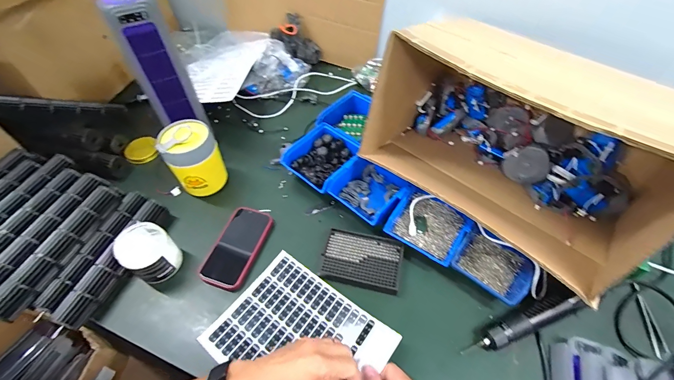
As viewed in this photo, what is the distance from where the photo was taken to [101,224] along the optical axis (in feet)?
1.865

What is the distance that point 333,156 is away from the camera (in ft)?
2.233

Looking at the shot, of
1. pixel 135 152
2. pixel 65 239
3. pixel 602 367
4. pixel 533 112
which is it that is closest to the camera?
pixel 602 367

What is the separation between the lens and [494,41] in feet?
1.802

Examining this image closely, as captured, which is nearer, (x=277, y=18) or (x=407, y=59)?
(x=407, y=59)

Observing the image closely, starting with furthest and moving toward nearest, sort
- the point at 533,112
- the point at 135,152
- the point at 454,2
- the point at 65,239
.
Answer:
1. the point at 454,2
2. the point at 135,152
3. the point at 533,112
4. the point at 65,239

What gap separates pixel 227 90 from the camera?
74.3 centimetres

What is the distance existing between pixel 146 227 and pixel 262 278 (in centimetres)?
21.1

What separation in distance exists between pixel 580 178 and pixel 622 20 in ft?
1.364

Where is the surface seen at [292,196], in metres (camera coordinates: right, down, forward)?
(-0.090, 0.012, 0.656)

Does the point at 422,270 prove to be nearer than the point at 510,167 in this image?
Yes

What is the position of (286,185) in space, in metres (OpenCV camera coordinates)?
(-0.106, -0.010, 0.671)

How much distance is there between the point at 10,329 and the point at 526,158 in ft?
4.890

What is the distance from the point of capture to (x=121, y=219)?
0.589 metres

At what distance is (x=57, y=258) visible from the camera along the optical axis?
20.37 inches

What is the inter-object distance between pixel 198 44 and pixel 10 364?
113.3cm

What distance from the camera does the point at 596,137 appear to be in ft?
1.862

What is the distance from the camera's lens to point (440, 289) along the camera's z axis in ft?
1.741

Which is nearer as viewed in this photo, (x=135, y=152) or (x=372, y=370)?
(x=372, y=370)

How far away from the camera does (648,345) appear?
466mm

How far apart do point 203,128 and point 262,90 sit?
297mm

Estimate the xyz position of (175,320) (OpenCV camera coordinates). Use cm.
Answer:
(-26.1, 21.1, 51.9)

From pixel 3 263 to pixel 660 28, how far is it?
1239mm
